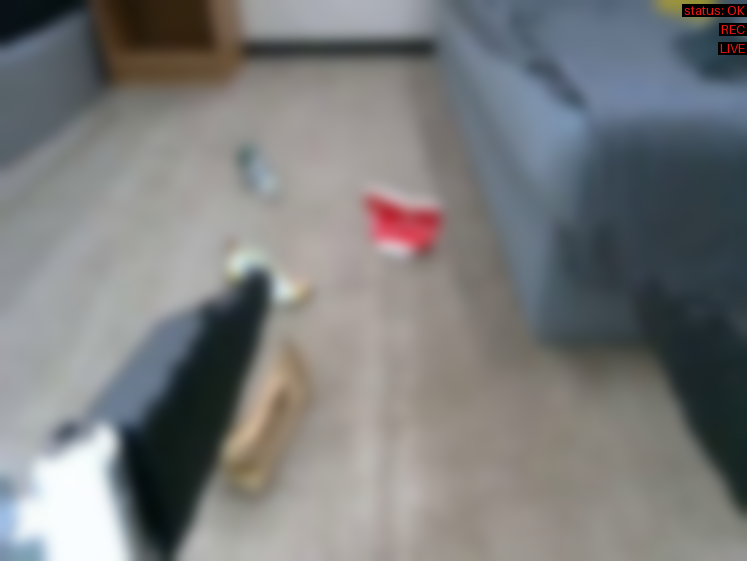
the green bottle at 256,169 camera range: 1025 millimetres
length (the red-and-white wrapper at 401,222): 156 millimetres
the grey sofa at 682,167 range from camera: 519 millimetres
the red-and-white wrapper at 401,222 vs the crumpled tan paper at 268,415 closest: the crumpled tan paper
